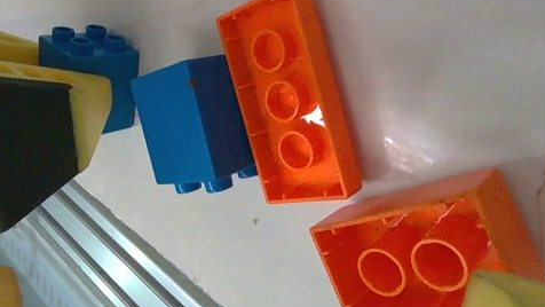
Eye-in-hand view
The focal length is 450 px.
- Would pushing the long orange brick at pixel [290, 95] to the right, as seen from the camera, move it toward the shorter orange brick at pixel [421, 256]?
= yes
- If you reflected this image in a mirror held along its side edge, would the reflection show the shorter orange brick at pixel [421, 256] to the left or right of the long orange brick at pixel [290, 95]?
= left
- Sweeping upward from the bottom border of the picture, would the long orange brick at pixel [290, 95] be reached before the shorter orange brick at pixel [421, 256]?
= no
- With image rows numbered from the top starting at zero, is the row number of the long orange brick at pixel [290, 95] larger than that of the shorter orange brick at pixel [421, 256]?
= no
